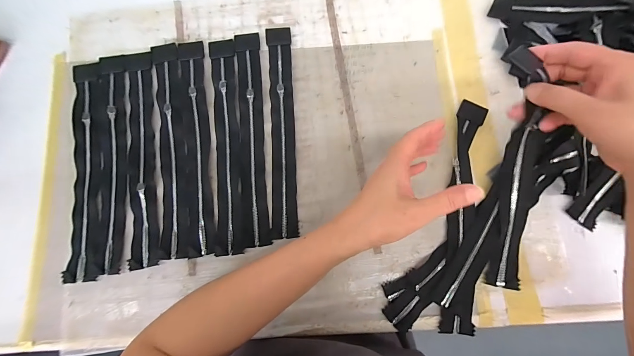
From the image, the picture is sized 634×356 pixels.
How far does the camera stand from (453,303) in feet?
1.046

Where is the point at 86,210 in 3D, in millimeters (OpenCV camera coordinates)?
(-293, 41, 356)

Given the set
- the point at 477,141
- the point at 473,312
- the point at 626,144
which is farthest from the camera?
the point at 477,141

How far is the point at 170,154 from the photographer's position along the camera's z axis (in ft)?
1.207

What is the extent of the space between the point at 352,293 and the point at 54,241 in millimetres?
363

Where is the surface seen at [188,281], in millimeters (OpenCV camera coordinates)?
(-156, 126, 339)

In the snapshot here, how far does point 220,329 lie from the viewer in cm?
24.1

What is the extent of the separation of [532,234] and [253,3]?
487 mm

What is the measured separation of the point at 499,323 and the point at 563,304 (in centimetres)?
8.2

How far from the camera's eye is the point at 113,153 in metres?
0.370

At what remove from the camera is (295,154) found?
14.49 inches

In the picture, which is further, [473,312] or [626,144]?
[473,312]

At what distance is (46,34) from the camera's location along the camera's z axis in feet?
1.520

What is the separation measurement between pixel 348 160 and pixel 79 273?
35.4cm

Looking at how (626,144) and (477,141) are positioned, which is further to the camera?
(477,141)

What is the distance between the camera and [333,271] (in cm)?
34.3

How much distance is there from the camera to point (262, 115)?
0.378 meters

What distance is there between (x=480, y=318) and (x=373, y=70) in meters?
0.339

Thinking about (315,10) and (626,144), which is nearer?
(626,144)

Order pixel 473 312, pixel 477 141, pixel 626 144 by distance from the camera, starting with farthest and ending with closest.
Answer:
pixel 477 141, pixel 473 312, pixel 626 144

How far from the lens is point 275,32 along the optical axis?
0.399 metres

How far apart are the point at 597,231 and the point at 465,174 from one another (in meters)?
0.176

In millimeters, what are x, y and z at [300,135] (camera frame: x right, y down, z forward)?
(-22, -57, 374)
